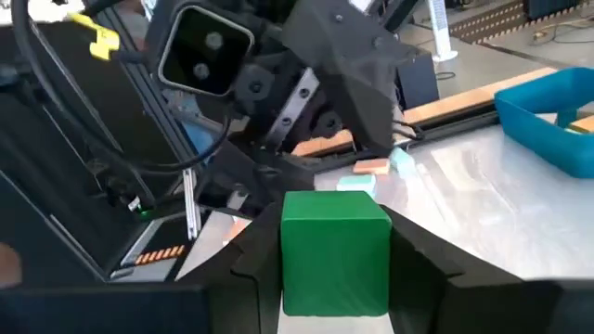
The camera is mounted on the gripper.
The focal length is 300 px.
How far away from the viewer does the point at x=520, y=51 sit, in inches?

That's 122.3 in.

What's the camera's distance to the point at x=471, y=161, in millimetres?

I'd estimate 468 mm.

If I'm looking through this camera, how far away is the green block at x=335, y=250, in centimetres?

The camera is 8.0 cm from the green block at x=335, y=250.

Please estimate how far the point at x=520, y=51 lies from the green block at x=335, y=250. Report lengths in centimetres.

Approximately 401.7 cm.

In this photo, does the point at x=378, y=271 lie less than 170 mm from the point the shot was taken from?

Yes

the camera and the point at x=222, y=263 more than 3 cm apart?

Yes

